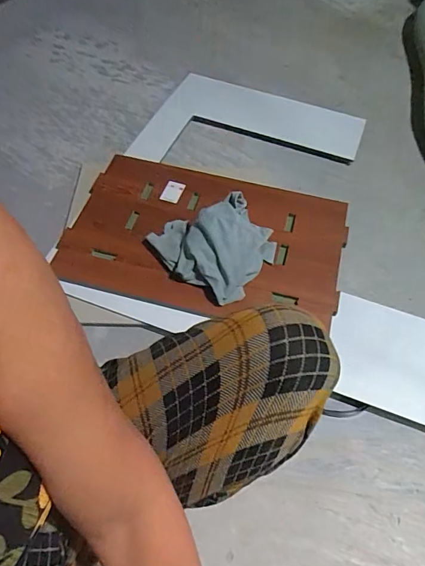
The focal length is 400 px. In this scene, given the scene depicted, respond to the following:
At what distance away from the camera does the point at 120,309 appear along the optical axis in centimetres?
76.1

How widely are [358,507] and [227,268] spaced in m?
0.441

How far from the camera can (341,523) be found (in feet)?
2.005

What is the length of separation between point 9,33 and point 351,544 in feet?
4.767

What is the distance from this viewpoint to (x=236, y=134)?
986 mm

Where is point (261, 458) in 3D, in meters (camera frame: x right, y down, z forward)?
(0.041, 0.148, 0.336)

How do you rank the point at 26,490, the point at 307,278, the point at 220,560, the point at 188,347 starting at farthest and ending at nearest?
1. the point at 307,278
2. the point at 220,560
3. the point at 188,347
4. the point at 26,490

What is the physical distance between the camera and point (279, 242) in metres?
0.818

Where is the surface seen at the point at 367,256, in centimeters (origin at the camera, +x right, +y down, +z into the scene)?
(33.3, -5.6, 85.7)

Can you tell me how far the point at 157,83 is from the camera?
1.054 meters

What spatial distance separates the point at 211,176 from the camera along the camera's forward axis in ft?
2.949

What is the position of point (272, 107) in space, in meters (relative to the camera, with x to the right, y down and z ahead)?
(0.159, -0.465, 1.068)

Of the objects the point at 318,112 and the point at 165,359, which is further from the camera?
the point at 318,112

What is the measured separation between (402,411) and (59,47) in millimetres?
1208

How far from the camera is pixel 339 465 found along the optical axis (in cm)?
64.9

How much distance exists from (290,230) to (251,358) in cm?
56.6

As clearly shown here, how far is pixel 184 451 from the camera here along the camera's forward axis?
1.115 feet

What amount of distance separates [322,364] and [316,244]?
0.539 meters

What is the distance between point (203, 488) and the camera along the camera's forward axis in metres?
0.352

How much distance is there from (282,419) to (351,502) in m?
0.415

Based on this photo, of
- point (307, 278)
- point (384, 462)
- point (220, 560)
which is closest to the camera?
point (220, 560)

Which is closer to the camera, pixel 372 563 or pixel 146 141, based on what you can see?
pixel 372 563

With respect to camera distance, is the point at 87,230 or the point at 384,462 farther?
the point at 87,230
